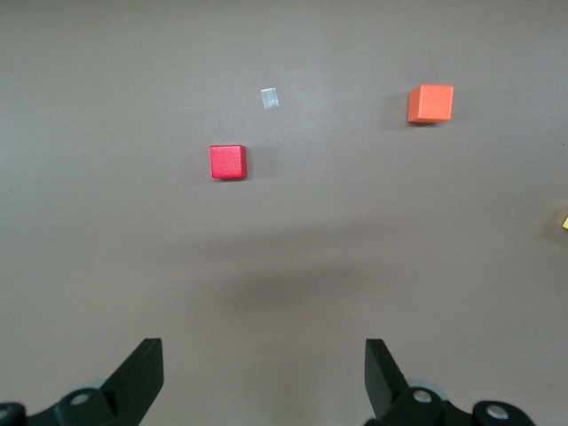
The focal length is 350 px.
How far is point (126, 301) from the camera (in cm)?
60.8
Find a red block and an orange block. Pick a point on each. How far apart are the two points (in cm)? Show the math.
Red block: pixel (227, 159), depth ≈ 52.2 cm
Orange block: pixel (430, 101), depth ≈ 50.8 cm
Difference in the image plane ≈ 31.5 cm
Depth difference = 52.2 − 50.8 = 1.4 cm
Straight-line distance = √(difference in the image plane² + depth difference²) = √(31.5² + 1.4²) = 31.5 cm
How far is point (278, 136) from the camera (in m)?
0.56
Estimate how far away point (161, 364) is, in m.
0.16
